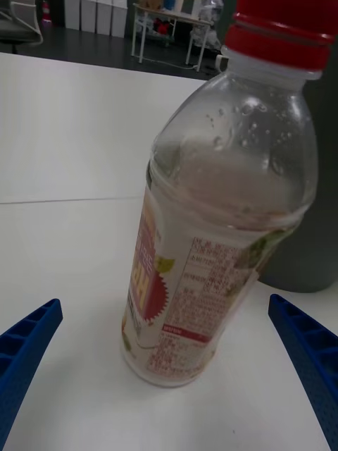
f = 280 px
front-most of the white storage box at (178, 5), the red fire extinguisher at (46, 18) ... The white storage box.
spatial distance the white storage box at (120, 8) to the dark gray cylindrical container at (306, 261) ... 541.1 cm.
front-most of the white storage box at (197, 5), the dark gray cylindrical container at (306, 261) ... The dark gray cylindrical container.
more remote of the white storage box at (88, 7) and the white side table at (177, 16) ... The white storage box.
